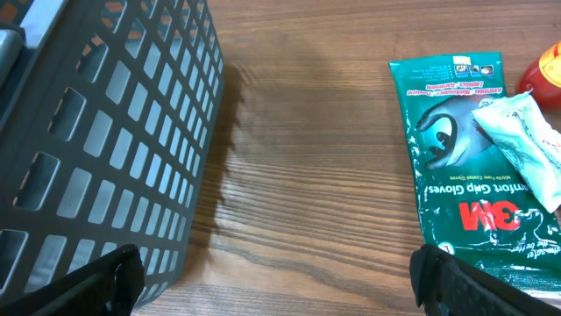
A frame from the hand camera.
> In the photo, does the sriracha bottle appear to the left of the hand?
no
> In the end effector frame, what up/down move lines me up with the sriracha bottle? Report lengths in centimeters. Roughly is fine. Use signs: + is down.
-1
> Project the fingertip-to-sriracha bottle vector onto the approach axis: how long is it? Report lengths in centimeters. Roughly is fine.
26
